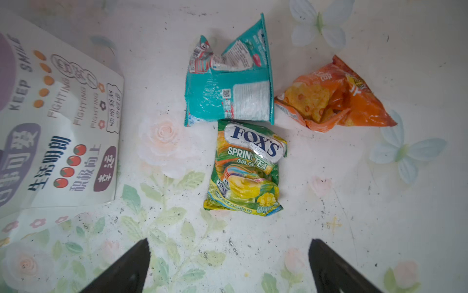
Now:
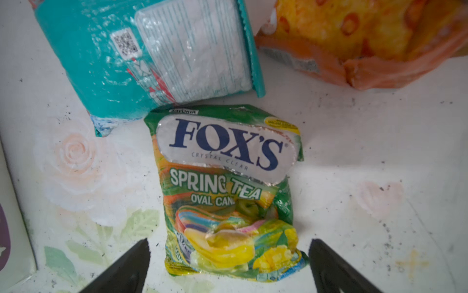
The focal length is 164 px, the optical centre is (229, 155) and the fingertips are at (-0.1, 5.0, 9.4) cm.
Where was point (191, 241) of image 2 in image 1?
[231, 182]
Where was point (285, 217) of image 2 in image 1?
[275, 181]
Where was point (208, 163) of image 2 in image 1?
[248, 146]
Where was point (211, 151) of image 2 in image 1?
[250, 142]
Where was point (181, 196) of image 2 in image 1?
[231, 160]
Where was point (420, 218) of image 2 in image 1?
[339, 199]
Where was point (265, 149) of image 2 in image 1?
[271, 146]
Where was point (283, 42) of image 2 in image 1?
[285, 105]
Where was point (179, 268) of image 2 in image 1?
[212, 206]
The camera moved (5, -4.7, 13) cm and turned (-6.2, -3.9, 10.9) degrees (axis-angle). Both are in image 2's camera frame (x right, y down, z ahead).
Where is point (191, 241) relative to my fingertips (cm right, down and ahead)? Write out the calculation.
In image 1: (231, 182)
Lens distortion: small
With the camera's turn undone = (231, 182) rotated by (6.2, 3.9, -10.9) degrees = (245, 162)
Shift in y = 162 − 241 = -79 px
Pixels from centre = 162 − 155 = 7 px
Depth = (focal length × move down − pixels from centre × move ahead) / shift = (164 × (-4.7) − 7 × 13) / (-79) = (-770.8 − 91) / (-79) = -861.8 / (-79) = 10.9 cm
Right of the camera ≈ -2.5 cm
Down from the camera ≈ 5.3 cm
Offset = (right, down, depth) − fingertips = (-2.5, 5.3, 10.9) − (-0.1, 5.0, 9.4) = (-2.4, 0.3, 1.5) cm
Would the fingertips close on that exact spot? maybe
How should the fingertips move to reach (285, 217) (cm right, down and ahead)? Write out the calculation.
In image 1: (275, 181)
Lens distortion: small
With the camera's turn undone = (275, 181) rotated by (6.2, 3.9, -10.9) degrees = (289, 153)
Shift in y = 153 − 217 = -64 px
Pixels from centre = 153 − 155 = -2 px
Depth = (focal length × move down − pixels from centre × move ahead) / shift = (164 × (-4.7) − (-2) × 13) / (-64) = (-770.8 − (-26)) / (-64) = -744.8 / (-64) = 11.6 cm
Right of the camera ≈ 4.0 cm
Down from the camera ≈ 4.1 cm
Offset = (right, down, depth) − fingertips = (4.0, 4.1, 11.6) − (-0.1, 5.0, 9.4) = (4.1, -0.9, 2.2) cm
Would the fingertips close on that exact spot? no
